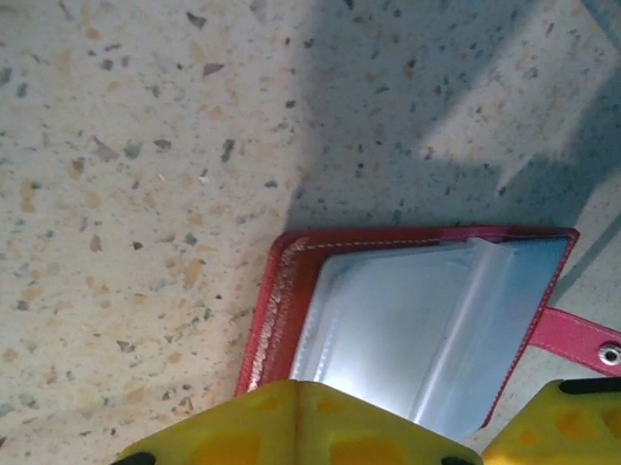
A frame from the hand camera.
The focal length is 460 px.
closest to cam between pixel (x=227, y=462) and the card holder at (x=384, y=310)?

pixel (x=227, y=462)

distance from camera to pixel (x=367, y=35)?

9.1cm

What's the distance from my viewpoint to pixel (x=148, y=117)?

7.1cm

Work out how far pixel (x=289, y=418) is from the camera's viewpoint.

7.3cm

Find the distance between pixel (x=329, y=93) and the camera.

9.1cm

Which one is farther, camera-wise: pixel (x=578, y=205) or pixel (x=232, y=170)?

pixel (x=578, y=205)

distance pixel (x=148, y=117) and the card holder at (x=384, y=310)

7.6cm

